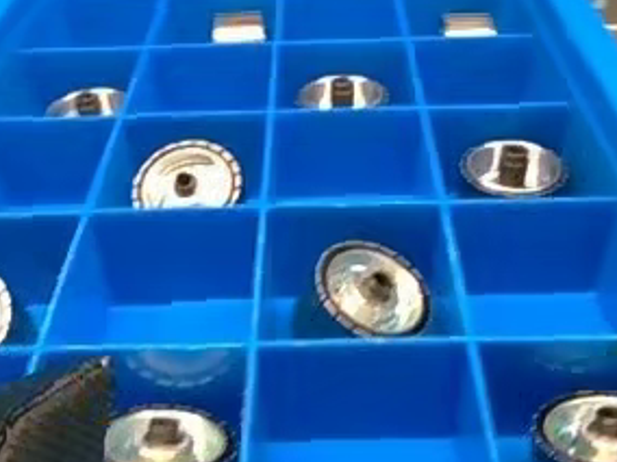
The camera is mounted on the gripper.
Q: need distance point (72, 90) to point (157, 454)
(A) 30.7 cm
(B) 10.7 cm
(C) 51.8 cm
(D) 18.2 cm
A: (D)
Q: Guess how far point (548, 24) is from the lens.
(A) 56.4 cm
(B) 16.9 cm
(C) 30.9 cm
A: (C)
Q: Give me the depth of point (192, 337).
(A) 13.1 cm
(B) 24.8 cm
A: (B)
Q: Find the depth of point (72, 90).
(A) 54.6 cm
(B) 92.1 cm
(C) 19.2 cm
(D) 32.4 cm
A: (D)
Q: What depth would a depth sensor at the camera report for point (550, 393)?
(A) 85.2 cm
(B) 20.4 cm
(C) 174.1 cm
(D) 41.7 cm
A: (B)
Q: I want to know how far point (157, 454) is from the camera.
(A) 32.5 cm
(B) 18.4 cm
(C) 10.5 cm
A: (B)
